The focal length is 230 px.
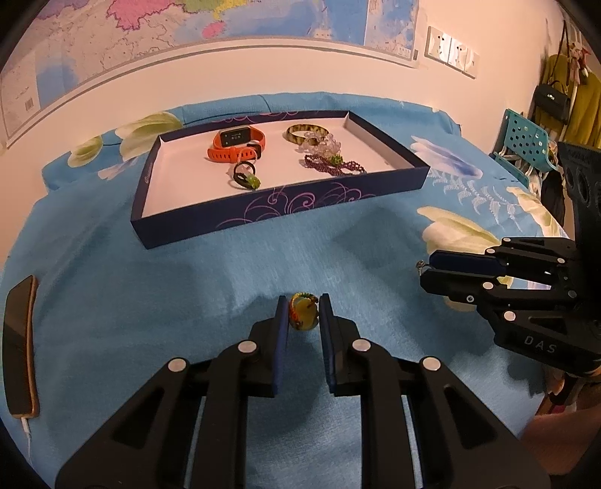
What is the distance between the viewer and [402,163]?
0.26 metres

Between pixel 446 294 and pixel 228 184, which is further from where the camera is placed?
pixel 228 184

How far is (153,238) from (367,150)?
0.927 feet

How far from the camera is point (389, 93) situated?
409 millimetres

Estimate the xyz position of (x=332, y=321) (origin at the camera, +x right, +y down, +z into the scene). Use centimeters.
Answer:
(1.3, 3.3, 9.5)

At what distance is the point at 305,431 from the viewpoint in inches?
3.52

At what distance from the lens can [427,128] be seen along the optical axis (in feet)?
1.44

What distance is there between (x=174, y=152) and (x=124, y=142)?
0.13m

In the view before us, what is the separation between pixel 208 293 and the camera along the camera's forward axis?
0.14 m

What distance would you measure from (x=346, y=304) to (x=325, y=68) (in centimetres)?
41.0

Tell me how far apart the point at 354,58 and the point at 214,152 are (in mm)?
336

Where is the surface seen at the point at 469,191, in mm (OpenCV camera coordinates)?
(238, -73, 260)

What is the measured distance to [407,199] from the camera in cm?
22.8

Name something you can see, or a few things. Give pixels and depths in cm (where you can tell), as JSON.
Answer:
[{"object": "dark blue tray", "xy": [285, 209], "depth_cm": 19.0}, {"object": "phone", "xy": [20, 345]}, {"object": "tortoiseshell bangle", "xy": [305, 132]}, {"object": "yellow-green beaded charm", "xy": [303, 312], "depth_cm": 12.2}, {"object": "green bead", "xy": [254, 182], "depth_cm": 20.9}, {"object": "orange smartwatch", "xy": [236, 144]}]

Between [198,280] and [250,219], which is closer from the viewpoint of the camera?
[198,280]

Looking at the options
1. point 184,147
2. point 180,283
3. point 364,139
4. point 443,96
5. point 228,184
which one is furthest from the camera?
point 443,96

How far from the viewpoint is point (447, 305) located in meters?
0.14

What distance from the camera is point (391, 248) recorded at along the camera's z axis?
178mm
